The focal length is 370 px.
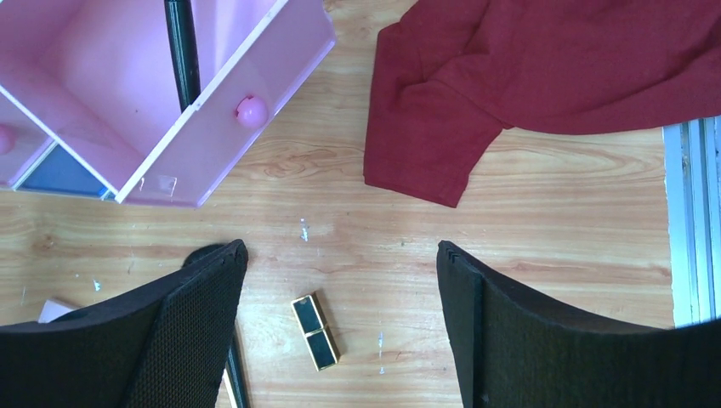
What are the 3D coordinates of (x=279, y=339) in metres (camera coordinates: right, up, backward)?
(-0.084, -0.149, -0.394)

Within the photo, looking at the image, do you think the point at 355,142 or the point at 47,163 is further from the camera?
the point at 355,142

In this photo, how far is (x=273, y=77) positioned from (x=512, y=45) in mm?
264

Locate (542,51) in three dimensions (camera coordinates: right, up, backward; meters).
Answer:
(0.191, 0.155, -0.374)

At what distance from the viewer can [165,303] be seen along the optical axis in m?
0.084

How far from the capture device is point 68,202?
0.431 metres

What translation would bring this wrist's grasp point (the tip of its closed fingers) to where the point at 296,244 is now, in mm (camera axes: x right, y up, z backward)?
(-60, -27, -252)

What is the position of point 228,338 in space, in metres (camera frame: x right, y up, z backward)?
(-0.044, -0.047, -0.125)

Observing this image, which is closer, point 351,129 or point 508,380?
point 508,380

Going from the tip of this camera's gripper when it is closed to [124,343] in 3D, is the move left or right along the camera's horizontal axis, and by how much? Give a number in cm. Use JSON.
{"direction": "left", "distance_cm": 3.8}

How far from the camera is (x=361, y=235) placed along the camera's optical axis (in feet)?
1.296

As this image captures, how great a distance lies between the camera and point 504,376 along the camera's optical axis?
8.0cm

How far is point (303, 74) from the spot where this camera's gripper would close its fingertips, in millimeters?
143

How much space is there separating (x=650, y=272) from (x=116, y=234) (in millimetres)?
577

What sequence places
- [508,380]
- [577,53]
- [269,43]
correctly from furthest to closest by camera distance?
1. [577,53]
2. [269,43]
3. [508,380]

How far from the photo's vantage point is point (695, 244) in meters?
0.377

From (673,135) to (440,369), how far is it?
0.345 metres

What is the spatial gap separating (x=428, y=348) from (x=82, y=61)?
0.390 m

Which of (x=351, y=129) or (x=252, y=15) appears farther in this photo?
(x=351, y=129)

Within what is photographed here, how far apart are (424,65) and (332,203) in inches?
7.09

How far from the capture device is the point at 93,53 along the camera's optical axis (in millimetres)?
260

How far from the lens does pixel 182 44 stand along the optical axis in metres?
0.206

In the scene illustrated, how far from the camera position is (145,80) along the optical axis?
254mm

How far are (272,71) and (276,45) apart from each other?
0.057ft

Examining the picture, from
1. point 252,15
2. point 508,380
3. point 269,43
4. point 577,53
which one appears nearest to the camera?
point 508,380

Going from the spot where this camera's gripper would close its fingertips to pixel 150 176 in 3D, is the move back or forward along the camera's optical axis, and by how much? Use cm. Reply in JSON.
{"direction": "forward", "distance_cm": 3.5}

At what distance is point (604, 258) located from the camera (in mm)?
369
